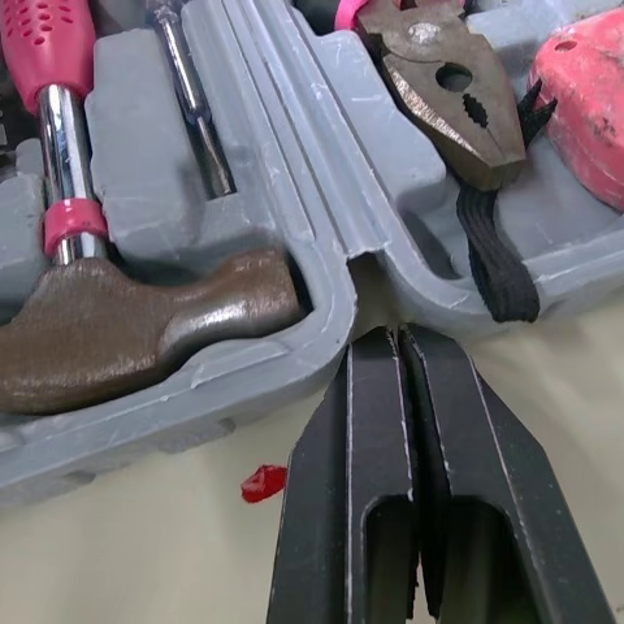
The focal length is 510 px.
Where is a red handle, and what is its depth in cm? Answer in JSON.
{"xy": [47, 33], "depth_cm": 12.0}
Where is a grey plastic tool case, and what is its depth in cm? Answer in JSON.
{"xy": [341, 182], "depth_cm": 10.0}
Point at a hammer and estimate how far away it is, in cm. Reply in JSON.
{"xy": [95, 337], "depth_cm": 8.4}
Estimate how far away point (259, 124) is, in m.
0.106
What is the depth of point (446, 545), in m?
0.059
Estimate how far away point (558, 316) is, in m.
0.102
